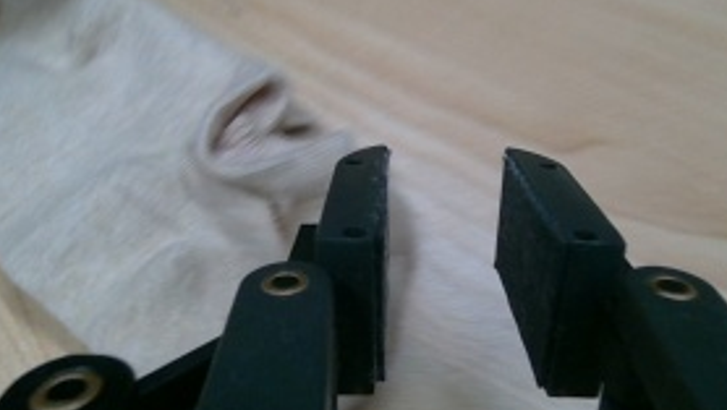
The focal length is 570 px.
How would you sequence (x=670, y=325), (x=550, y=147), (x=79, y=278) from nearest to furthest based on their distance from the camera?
(x=670, y=325) < (x=79, y=278) < (x=550, y=147)

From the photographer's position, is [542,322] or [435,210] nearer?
[542,322]

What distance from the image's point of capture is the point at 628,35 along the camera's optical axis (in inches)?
7.50

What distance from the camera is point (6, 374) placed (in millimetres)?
140

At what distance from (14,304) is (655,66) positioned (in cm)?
20.1

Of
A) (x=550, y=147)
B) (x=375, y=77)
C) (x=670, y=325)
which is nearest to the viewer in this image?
(x=670, y=325)

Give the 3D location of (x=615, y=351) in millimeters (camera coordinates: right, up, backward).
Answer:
(31, -18, -68)

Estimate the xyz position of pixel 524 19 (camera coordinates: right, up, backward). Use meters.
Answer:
(0.058, 0.067, -0.198)

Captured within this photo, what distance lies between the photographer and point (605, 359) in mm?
71

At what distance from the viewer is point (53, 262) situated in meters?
0.114

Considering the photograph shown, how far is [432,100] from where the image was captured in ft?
0.588

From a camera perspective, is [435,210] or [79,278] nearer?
[79,278]

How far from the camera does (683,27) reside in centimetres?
19.1

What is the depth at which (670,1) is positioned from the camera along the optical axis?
19.9 cm

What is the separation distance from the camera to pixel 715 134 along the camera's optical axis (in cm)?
16.4

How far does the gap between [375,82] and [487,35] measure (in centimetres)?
4.5

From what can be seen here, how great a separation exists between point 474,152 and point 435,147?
0.012 metres

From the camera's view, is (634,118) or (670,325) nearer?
(670,325)

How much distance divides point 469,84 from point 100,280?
4.82 inches

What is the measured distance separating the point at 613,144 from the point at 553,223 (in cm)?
10.7

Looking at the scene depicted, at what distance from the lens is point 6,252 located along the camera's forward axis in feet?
0.499

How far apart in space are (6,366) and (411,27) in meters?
0.155

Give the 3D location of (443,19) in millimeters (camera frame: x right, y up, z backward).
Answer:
(29, 67, -201)
